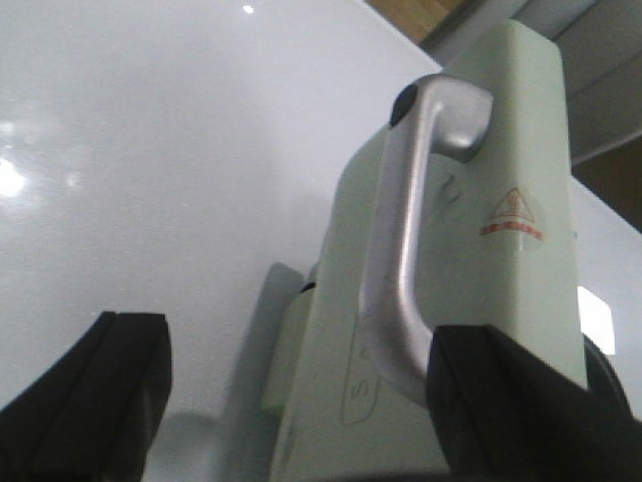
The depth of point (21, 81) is 35.7 cm.
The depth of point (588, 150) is 118.2 cm.
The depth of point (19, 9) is 37.4 cm.
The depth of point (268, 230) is 44.4 cm.
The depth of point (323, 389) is 25.9 cm.
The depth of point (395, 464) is 19.4 cm.
